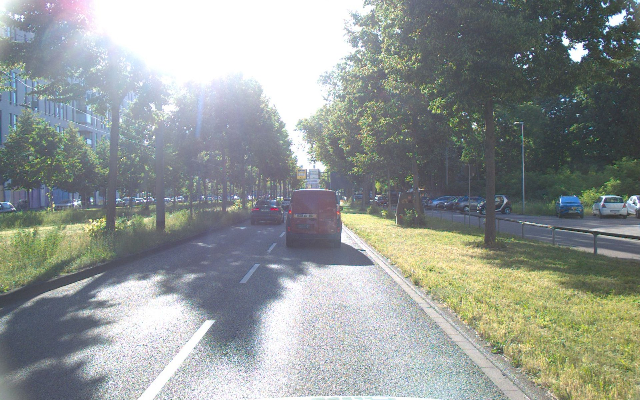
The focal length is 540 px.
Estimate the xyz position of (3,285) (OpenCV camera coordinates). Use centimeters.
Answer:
(-487, 128, 816)

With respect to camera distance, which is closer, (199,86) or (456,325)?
(456,325)

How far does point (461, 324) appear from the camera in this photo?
667 centimetres

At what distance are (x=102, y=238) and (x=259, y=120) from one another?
18817mm

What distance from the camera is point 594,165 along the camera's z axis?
208 ft

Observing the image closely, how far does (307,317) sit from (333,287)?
94.7 inches

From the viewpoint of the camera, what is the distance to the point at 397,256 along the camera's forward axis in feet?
44.7

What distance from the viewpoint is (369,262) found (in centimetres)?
1341

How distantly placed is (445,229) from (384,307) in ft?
56.8

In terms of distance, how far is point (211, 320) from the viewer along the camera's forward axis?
6.85 metres

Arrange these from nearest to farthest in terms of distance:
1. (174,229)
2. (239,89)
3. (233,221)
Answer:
(174,229)
(233,221)
(239,89)

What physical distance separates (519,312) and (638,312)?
4.67ft

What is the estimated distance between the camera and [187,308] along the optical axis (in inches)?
298

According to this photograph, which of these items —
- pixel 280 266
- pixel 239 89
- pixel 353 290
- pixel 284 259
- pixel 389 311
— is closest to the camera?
pixel 389 311

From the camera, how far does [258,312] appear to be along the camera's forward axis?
7.31 m

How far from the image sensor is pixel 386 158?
3413 centimetres

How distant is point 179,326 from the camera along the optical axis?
6.56m

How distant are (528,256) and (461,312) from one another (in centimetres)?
743

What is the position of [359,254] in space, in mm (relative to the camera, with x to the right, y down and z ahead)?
(957, 1554, 15206)

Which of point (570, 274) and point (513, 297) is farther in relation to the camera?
point (570, 274)

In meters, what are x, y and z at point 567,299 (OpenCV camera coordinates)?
(3.53, 1.43, 7.84)

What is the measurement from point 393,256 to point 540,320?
7.21 m

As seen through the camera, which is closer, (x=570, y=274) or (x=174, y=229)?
(x=570, y=274)
